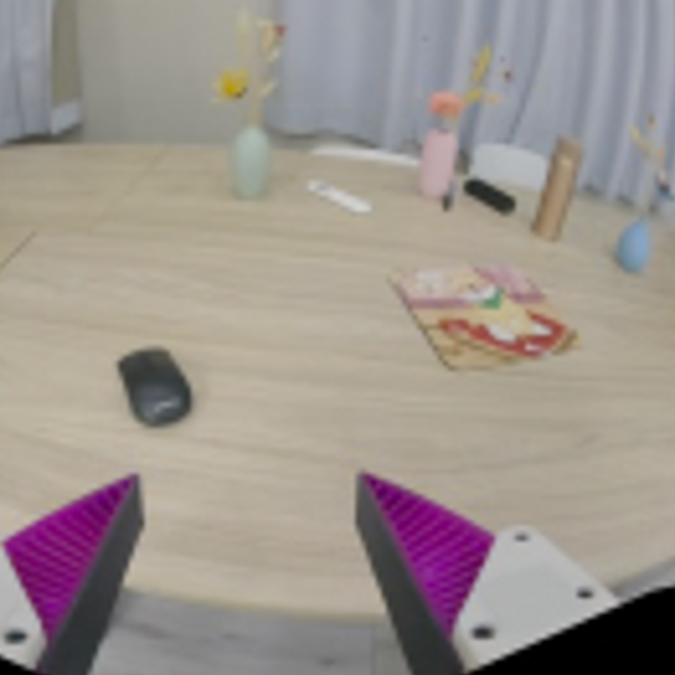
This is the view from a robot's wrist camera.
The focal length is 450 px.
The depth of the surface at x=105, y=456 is 0.353m.
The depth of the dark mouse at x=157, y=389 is 0.381m.
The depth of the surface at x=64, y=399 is 0.388m.
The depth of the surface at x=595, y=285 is 0.742m.
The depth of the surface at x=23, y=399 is 0.373m.
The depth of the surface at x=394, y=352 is 0.524m.
